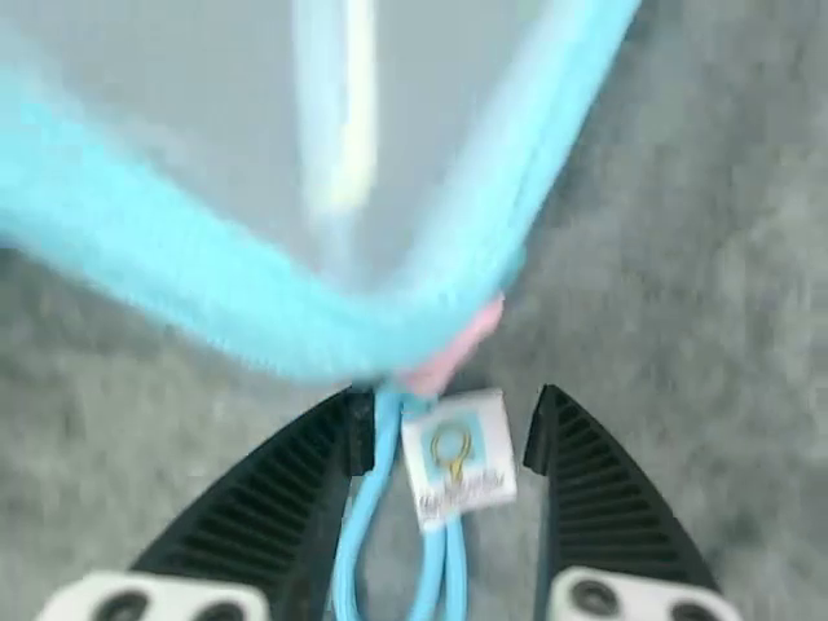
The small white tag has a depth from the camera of 6.2 inches.
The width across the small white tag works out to 1.1 inches.
